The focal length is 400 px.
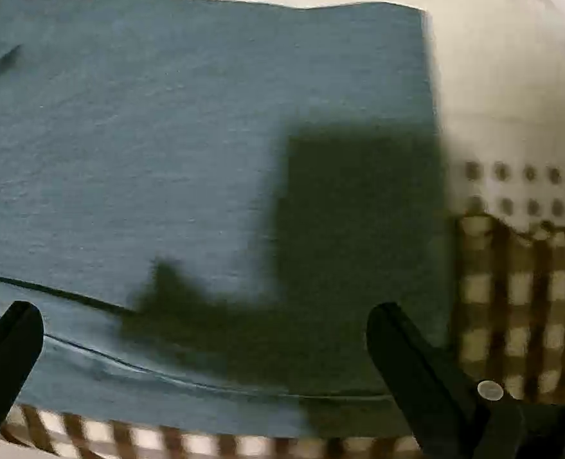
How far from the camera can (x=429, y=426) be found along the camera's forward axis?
7.8 cm

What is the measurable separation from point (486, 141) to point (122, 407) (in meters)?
0.225

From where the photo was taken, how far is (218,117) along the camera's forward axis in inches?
6.93

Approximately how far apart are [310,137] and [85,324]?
13.6cm

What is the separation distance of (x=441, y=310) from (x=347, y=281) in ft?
0.167

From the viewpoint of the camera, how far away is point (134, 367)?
167 millimetres

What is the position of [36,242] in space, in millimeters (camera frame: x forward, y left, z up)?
(169, 120, -9)

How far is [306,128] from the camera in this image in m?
0.177

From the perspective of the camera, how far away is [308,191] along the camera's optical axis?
0.175 metres

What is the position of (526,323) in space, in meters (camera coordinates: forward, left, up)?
(0.179, -0.133, -0.052)

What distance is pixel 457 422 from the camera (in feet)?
0.221

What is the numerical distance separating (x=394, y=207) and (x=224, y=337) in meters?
0.095

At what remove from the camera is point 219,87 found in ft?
0.580

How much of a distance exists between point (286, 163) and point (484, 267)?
0.368 ft

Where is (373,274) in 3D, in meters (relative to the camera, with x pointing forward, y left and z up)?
(0.174, -0.041, -0.020)

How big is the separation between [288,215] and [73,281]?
106 millimetres

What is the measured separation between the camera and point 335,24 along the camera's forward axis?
18.0cm

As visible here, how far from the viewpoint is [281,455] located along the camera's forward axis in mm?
178
